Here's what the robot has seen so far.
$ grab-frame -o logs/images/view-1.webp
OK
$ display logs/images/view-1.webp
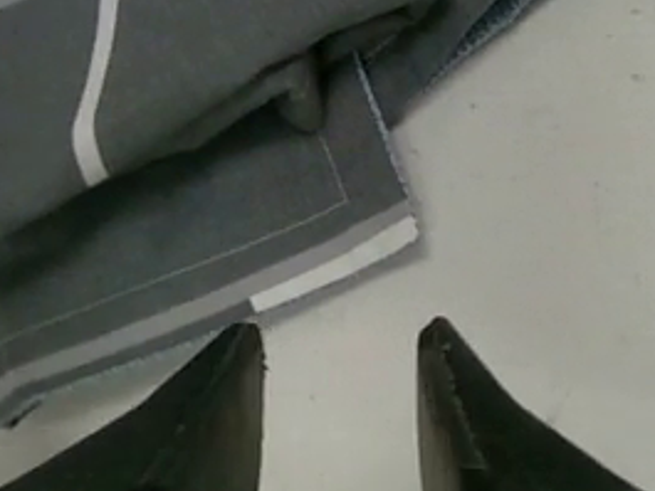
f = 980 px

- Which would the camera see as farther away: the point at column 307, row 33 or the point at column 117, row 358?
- the point at column 117, row 358
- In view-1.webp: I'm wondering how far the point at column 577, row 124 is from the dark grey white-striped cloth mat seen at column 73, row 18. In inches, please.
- 5.5 inches
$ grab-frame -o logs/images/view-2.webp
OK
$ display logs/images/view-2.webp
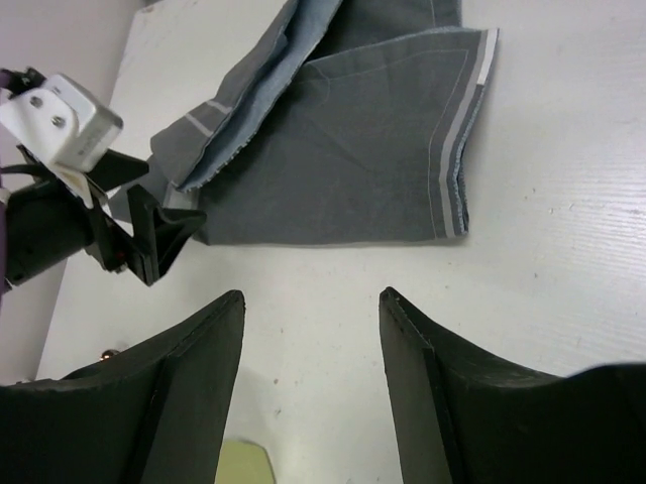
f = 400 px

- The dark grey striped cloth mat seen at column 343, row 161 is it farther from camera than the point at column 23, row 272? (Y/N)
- Y
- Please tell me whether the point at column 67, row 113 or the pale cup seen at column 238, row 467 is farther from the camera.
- the pale cup seen at column 238, row 467
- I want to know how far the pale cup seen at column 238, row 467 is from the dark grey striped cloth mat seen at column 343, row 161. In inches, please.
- 10.7 inches
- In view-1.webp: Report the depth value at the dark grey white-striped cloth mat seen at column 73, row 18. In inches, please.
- 10.7 inches
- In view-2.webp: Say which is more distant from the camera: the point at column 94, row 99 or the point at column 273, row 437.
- the point at column 273, row 437
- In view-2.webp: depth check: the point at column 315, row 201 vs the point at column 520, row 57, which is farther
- the point at column 315, row 201
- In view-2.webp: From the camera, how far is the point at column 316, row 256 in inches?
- 14.4 inches
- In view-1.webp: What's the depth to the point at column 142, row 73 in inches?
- 10.3 inches
